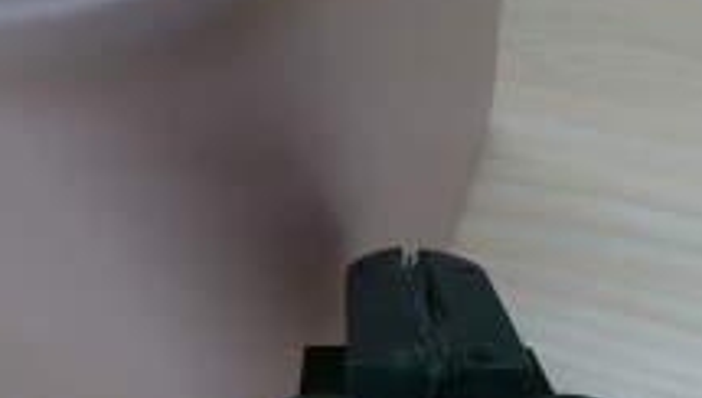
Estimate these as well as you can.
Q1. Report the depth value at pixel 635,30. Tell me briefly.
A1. Roughly 10 inches.

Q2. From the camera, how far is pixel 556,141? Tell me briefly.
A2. It's roughly 9 inches from the lens.

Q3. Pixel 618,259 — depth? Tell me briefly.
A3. That's 8 inches.

